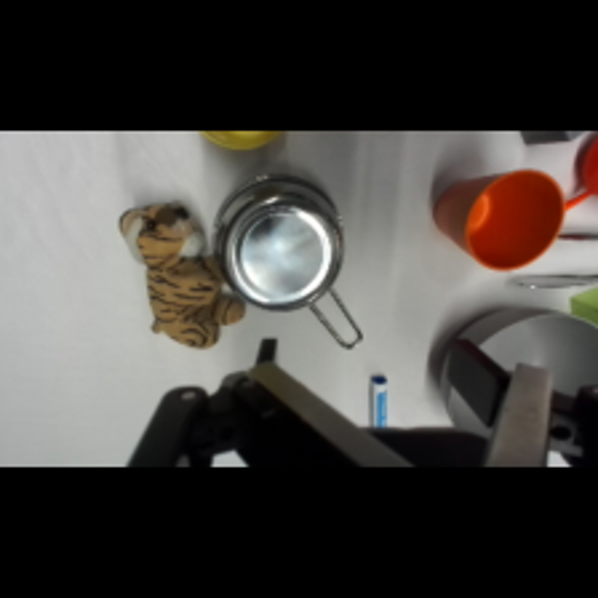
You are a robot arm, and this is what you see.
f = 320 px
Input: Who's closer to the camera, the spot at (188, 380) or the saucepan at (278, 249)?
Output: the saucepan at (278, 249)
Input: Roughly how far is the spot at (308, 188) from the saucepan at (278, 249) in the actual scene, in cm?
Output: 6.9 centimeters
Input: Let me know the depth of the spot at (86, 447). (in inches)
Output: 16.2 inches
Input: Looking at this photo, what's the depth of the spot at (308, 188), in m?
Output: 0.302 meters
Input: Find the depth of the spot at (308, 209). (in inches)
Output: 10.8 inches
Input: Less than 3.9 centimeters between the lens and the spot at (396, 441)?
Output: no
